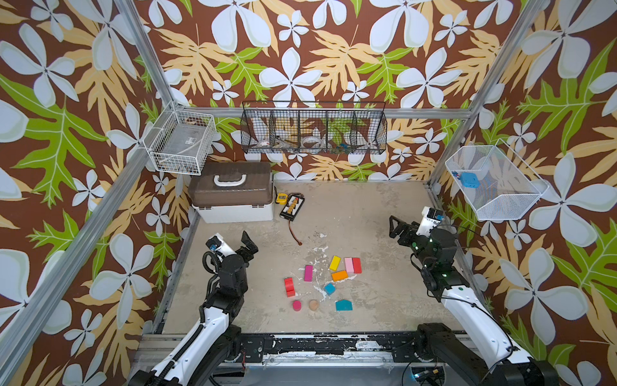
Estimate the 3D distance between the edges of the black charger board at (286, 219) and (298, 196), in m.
0.131
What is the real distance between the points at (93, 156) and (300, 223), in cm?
72.6
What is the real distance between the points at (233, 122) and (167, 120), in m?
0.243
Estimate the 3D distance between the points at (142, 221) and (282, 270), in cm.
52.0
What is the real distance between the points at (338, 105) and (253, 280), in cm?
75.5
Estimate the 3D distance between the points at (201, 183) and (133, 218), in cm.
36.6
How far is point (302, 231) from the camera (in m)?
1.041
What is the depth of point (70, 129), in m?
0.534
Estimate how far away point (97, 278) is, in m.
0.605
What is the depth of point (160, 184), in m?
0.881
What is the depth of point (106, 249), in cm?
63.2
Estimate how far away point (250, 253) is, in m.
0.760
